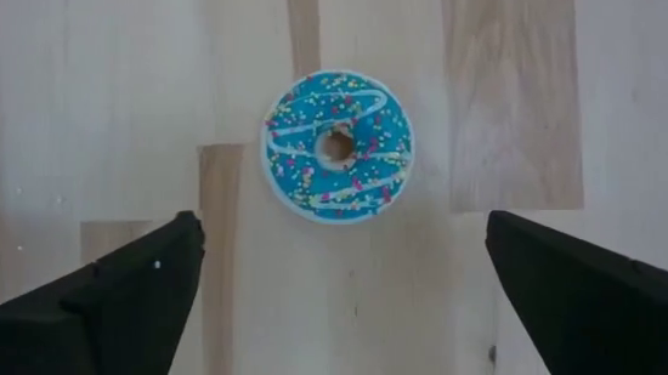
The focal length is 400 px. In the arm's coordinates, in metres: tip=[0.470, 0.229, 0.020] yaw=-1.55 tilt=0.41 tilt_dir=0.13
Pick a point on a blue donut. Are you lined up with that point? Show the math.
Blue donut: at (337, 194)
Where the gripper would land: (346, 221)
Gap right in the image: about -0.003 m
Gap up in the image: about 0.008 m
Image right, in the arm's axes = (cos(yaw), sin(yaw)) = (cos(-1.55), sin(-1.55)) = (0.021, -1.000)
Image up, in the arm's axes = (-sin(yaw), cos(yaw)) = (1.000, 0.021)
Move = gap right * image right + gap up * image up = -0.003 * (0.021, -1.000) + 0.008 * (1.000, 0.021) = (0.008, 0.003) m
Target = tip + move = (0.470, 0.229) + (0.008, 0.003) = (0.478, 0.232) m
Distance to move = sqrt(0.008^2 + 0.003^2) = 0.009 m
Lined up (within 0.02 m)? 0.009 < 0.02, so yes
